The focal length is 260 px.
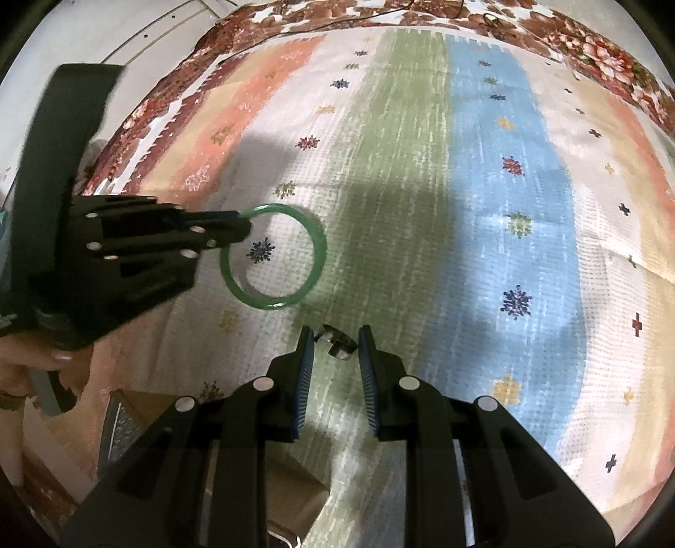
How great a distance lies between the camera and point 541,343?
124 mm

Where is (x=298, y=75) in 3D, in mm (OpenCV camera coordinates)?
(-56, -287, 293)

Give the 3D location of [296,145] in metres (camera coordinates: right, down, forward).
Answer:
(-0.041, -0.126, 0.232)

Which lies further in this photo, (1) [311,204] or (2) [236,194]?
(2) [236,194]

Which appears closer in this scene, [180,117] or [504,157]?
[504,157]

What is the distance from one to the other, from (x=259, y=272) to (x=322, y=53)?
0.38 m

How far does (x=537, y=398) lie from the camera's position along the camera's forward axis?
11.0cm

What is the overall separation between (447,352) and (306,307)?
96mm

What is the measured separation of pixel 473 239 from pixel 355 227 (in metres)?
0.09

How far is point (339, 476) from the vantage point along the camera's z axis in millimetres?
128

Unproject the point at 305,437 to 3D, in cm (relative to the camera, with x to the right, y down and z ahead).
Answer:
(-2.1, 10.6, 14.3)

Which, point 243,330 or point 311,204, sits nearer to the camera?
point 243,330

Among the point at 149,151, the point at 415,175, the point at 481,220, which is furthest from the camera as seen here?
the point at 149,151

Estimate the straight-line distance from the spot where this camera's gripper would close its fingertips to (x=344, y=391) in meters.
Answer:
0.04

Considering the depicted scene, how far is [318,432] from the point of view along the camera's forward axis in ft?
0.47

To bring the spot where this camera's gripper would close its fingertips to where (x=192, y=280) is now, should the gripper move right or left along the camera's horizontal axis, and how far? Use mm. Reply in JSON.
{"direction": "left", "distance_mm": 68}

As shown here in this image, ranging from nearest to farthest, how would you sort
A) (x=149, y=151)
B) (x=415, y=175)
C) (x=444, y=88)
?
(x=415, y=175) → (x=444, y=88) → (x=149, y=151)

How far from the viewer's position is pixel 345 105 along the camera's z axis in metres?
0.24

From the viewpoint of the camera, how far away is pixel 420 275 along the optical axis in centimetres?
16.3

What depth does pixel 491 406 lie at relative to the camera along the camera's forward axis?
0.201ft

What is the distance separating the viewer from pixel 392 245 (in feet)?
0.57

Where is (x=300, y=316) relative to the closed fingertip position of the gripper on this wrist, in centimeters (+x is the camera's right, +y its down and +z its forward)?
(-2.6, -0.7, 4.3)

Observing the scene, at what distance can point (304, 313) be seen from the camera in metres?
0.17

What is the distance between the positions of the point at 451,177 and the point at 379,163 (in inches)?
2.42

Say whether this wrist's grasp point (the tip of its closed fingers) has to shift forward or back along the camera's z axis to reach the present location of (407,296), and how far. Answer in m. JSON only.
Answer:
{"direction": "forward", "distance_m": 0.032}

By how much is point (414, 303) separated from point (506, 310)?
0.06 metres
